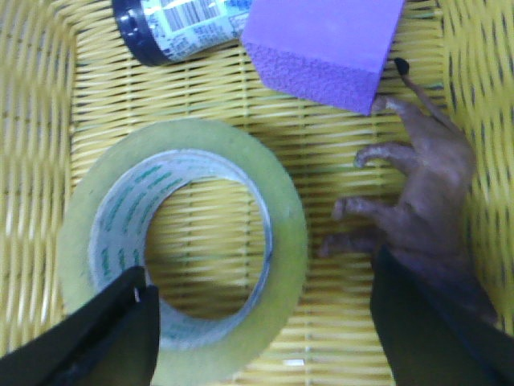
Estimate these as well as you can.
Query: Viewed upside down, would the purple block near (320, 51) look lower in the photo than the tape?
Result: yes
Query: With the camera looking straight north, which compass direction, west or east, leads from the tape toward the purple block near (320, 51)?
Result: east
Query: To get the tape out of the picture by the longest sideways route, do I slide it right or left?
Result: right
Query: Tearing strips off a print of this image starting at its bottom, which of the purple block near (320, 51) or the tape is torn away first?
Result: the tape
